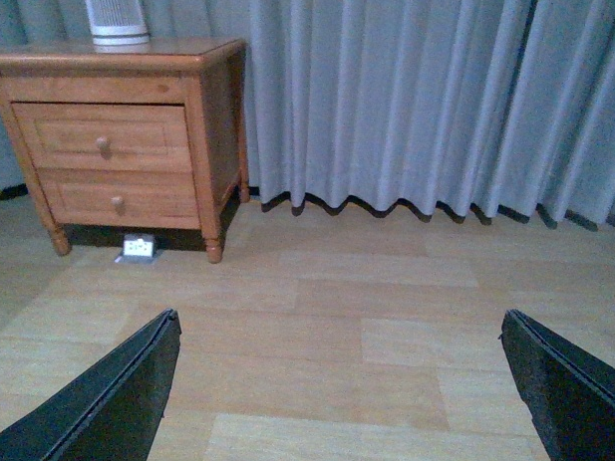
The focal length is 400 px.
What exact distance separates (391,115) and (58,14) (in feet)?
2.871

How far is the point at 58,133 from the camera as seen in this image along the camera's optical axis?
85.9 centimetres

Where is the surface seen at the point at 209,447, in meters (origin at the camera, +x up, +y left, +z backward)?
(-0.341, 0.153, -0.614)

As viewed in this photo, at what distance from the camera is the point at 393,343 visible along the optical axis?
31.83 inches

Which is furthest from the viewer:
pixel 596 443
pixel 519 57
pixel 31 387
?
pixel 519 57

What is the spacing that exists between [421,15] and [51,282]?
3.640ft

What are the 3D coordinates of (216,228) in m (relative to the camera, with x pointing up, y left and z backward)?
(0.005, 0.218, -0.955)

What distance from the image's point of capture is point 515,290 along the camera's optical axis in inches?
37.61

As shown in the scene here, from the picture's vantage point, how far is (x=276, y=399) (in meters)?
0.692

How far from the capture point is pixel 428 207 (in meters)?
1.166

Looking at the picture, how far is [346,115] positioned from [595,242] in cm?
81.0

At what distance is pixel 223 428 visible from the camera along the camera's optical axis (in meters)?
0.643

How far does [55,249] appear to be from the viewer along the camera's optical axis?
105.5 cm

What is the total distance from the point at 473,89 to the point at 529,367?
1066 millimetres

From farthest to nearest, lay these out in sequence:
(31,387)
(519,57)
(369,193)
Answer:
(369,193) > (519,57) > (31,387)

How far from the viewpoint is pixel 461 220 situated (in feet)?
4.062

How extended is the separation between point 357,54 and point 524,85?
0.414 meters

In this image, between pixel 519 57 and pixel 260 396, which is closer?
pixel 260 396

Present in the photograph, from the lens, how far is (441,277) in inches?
39.37

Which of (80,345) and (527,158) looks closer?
(80,345)

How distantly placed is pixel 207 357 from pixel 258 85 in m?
0.695

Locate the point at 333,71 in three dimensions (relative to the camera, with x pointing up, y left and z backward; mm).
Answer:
(413, -67, -1030)

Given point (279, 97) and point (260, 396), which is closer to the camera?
point (260, 396)
